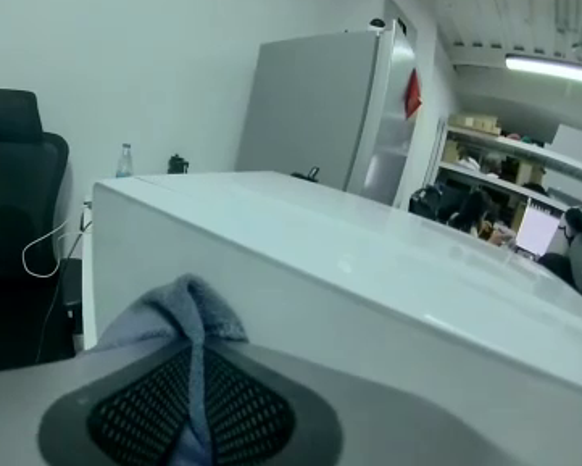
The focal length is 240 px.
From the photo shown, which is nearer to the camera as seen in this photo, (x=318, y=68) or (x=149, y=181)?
(x=149, y=181)

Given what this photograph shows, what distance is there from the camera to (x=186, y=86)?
818 mm

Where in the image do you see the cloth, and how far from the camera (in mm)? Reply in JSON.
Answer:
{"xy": [171, 312], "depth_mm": 104}

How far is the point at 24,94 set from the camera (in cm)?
38.4

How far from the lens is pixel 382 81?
65.7 centimetres

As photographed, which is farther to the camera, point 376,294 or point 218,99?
point 218,99

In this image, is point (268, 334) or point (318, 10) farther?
point (318, 10)

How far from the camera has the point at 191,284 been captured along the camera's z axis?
0.111m

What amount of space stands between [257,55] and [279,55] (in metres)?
0.229

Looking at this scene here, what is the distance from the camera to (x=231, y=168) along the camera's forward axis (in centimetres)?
112.2

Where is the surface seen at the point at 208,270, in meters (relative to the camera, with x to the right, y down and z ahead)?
(-0.039, 0.018, 0.112)

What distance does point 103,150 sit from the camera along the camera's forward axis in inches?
27.26

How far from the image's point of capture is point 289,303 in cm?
9.5

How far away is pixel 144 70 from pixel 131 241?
0.938 metres

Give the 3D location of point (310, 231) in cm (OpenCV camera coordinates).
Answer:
(1.1, -0.1, 14.5)

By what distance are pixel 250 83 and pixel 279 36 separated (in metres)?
0.306

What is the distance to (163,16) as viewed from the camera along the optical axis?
0.638 m

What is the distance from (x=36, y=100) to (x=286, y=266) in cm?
93.7
